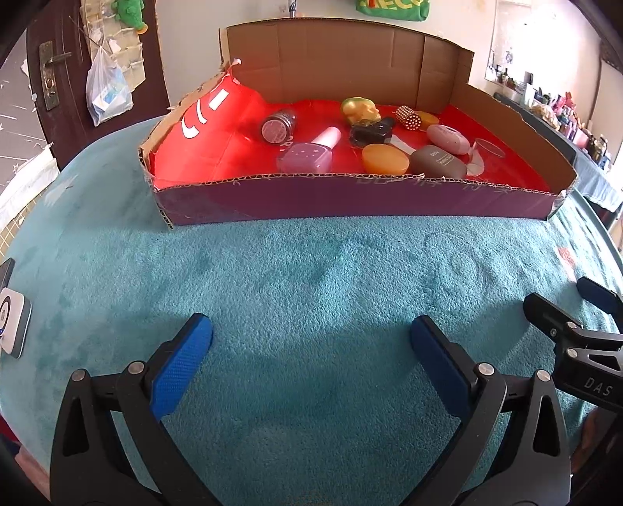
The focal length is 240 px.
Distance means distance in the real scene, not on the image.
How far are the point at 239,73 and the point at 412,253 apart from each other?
322mm

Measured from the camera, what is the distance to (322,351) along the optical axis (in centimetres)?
10.0

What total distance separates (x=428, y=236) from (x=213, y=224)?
0.469 ft

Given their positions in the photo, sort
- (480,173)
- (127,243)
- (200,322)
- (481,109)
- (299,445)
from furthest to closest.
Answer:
(481,109) > (480,173) > (127,243) > (200,322) > (299,445)

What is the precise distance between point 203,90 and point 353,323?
23.7cm

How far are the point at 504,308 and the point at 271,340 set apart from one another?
0.452 ft

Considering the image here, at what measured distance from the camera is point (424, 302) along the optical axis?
11.5 cm

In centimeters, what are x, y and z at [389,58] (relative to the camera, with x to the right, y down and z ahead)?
(11.6, -27.4, 25.3)

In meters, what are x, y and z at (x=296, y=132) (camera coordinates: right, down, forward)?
(-0.013, -0.122, 0.233)

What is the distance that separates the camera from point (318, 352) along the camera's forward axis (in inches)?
3.93

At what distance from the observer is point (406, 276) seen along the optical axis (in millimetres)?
126

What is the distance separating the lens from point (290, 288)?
4.76 inches

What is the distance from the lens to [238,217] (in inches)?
5.74

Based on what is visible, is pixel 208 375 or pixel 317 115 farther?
pixel 317 115

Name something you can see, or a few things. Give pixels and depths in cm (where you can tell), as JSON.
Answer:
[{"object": "dark door", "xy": [51, 78]}, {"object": "pink case", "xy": [448, 139], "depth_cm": 20.4}, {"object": "glitter jar", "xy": [277, 127], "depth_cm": 19.9}, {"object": "gold skull", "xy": [360, 109], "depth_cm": 21.3}, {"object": "grey-brown case", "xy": [438, 160], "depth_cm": 16.9}, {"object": "lilac nail-polish bottle", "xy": [310, 154], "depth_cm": 16.3}]

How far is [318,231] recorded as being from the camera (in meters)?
0.146

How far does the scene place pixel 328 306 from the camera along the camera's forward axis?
115 mm

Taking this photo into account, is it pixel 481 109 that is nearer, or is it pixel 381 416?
pixel 381 416
